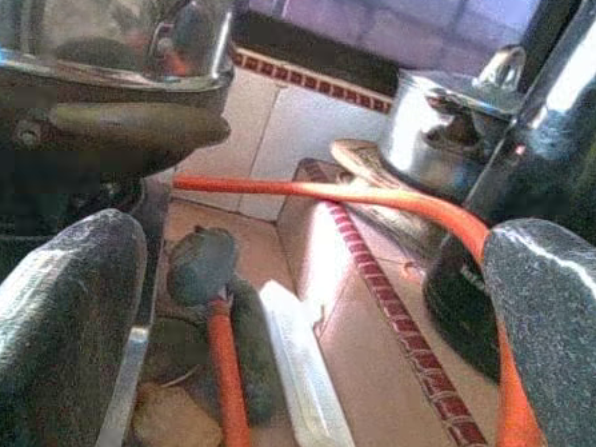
Input: Work out how far the surface at <20, 331> is from the camera's viewpoint. Use cm. Reply in plain English.
Output: The depth is 6.1 cm.
Input: From this vantage point, how far off is the surface at <503, 268>? Use cm. Reply in plain English.
Output: The camera is 9.8 cm from the surface at <503, 268>.
Input: Which sits further from the lens, the surface at <71, 396> or the surface at <211, 382>? Reply in plain English.
Output: Farther: the surface at <211, 382>
Input: is the surface at <148, 320> nearer to camera compared to the surface at <36, 335>
Answer yes or no.
Output: No
Input: Work out how far the surface at <19, 318> is from the camera's viewpoint. Use cm. Reply in plain English.
Output: 6.2 cm or so.
Input: How much is the distance from the surface at <503, 268> to the surface at <20, 331>? Use cm. Reply in plain English.
Output: It comes to 7.9 cm.
